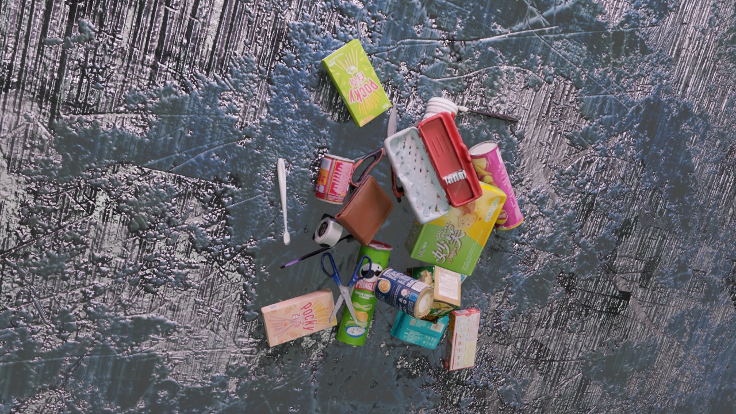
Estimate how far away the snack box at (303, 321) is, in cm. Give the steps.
Edge pixels: (265, 327), (334, 306)
Actual size ≈ 15.8 cm
Size in pixels = √((334 - 265)² + (327 - 306)²) = 72 px
Focal length ≈ 530 px
Distance = focal length · actual size / size in pixels = 530 · 15.8 / 72 = 116.3 cm
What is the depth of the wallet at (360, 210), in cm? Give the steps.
Edge pixels: (382, 189), (349, 233)
Actual size ≈ 11.7 cm
Size in pixels = √((382 - 349)² + (233 - 189)²) = 55 px
Distance = focal length · actual size / size in pixels = 530 · 11.7 / 55 = 112.7 cm
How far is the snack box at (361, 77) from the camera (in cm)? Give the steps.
Edge pixels: (339, 48), (376, 117)
Actual size ≈ 16.0 cm
Size in pixels = √((376 - 339)² + (117 - 48)²) = 78 px
Distance = focal length · actual size / size in pixels = 530 · 16.0 / 78 = 108.7 cm
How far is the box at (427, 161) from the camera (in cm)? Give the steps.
Edge pixels: (389, 117), (427, 222)
Actual size ≈ 23.2 cm
Size in pixels = √((427 - 389)² + (222 - 117)²) = 112 px
Distance = focal length · actual size / size in pixels = 530 · 23.2 / 112 = 109.8 cm
